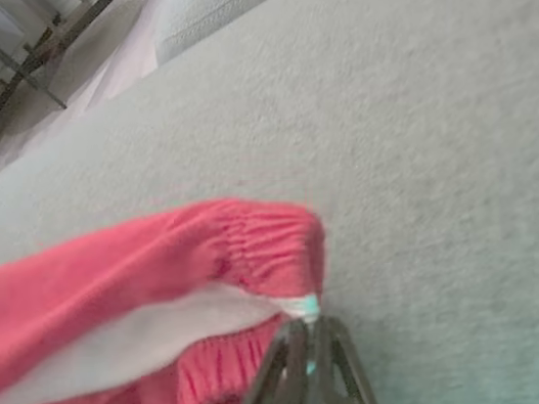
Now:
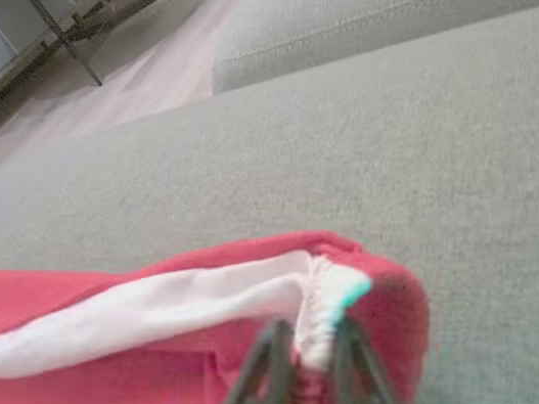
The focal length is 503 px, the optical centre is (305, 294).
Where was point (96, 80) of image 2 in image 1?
[60, 103]
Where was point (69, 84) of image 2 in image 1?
[35, 114]
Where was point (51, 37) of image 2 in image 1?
[8, 73]
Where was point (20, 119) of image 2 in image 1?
out of view
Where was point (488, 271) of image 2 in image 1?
[382, 122]
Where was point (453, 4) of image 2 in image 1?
out of view
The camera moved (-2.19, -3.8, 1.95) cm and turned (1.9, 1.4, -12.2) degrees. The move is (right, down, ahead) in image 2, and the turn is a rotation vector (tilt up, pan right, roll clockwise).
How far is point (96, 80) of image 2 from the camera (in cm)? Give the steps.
Same point in image 1: (60, 103)
Lens distortion: small
Corrected for the turn = (60, 103) rotated by (-1.9, -1.4, 12.2) degrees = (92, 71)
Disparity in y = 71 - 80 = -9 px, too small to triangulate
Depth ≈ 195.0 cm
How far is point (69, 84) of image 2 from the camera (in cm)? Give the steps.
Same point in image 1: (35, 114)
Lens distortion: small
Corrected for the turn = (35, 114) rotated by (-1.9, -1.4, 12.2) degrees = (65, 76)
Disparity in y = 76 - 84 = -8 px, too small to triangulate
Depth ≈ 218.5 cm
